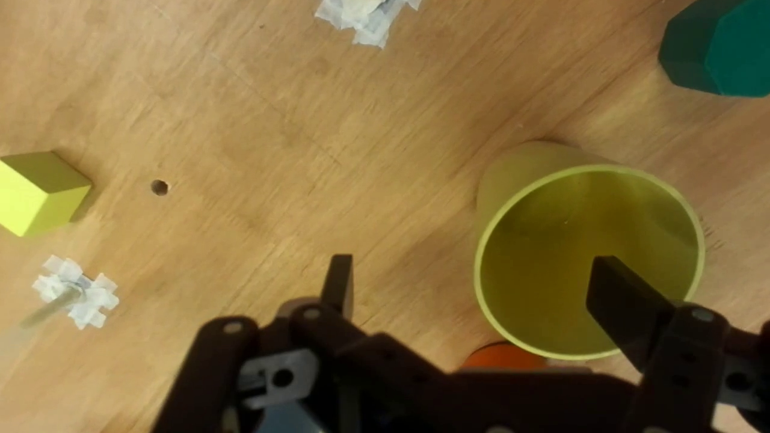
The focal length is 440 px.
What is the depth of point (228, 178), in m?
0.241
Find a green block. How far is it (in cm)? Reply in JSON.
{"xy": [737, 50], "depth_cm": 16.5}
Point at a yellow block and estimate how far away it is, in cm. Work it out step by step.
Pixel: (42, 198)
Endpoints: (46, 151), (46, 230)
Size in pixels = 230 - 151 = 79 px
Actual size: about 4.3 cm
Distance = focal length * actual size / size in pixels = 440 * 4.3 / 79 = 23.9 cm
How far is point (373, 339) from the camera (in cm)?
9.6
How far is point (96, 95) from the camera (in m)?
0.229
